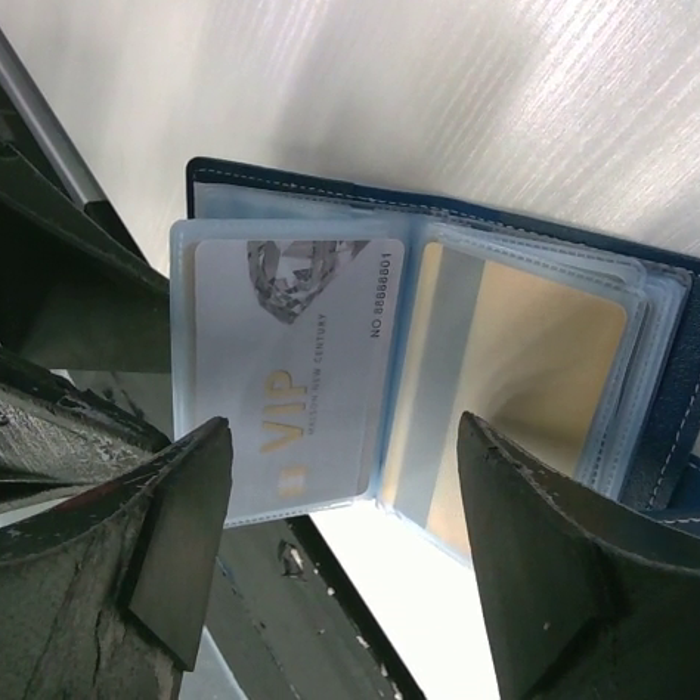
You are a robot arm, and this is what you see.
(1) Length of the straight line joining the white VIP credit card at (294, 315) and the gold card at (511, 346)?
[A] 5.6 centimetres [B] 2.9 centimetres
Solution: [A] 5.6 centimetres
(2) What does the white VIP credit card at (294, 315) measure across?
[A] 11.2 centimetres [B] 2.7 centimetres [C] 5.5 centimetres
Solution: [C] 5.5 centimetres
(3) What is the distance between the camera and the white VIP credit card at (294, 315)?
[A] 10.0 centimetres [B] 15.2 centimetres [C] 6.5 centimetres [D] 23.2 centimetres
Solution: [B] 15.2 centimetres
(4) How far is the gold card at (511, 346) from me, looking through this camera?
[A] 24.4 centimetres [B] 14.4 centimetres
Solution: [B] 14.4 centimetres
